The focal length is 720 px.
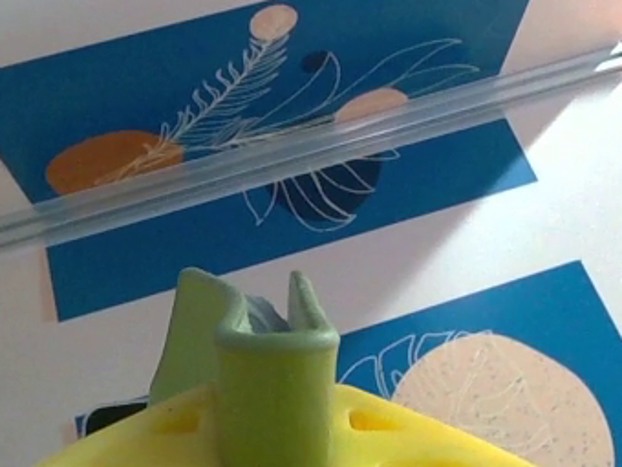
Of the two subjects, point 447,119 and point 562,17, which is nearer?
point 562,17

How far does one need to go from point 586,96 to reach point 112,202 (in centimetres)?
64.5

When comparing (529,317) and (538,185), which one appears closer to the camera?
(529,317)

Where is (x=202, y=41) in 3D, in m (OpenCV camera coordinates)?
(-0.107, -0.189, 0.690)

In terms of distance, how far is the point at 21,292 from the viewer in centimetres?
84.8

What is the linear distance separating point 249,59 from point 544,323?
45.6cm

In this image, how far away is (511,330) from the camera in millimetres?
861

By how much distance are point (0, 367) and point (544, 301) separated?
63.3cm

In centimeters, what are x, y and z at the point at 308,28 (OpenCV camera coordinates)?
(-0.3, -21.2, 72.9)

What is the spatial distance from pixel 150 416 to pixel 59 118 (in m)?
0.70

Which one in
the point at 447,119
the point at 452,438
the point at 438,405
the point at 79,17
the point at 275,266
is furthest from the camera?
the point at 447,119

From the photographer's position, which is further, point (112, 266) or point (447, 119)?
point (447, 119)

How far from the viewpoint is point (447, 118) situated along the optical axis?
948 mm

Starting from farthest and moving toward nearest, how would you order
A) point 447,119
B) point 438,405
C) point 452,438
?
1. point 447,119
2. point 438,405
3. point 452,438

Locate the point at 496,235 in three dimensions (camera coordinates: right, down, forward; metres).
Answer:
(0.227, 0.000, 0.905)

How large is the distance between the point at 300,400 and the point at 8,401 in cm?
81.8

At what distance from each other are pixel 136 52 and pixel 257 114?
20.2cm

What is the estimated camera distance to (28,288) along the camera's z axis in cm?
85.1

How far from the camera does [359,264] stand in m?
0.88

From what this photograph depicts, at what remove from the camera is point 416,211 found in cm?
91.2

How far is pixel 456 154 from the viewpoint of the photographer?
0.94 metres

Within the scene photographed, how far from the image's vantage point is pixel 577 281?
0.89m

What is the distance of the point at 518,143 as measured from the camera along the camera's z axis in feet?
3.12
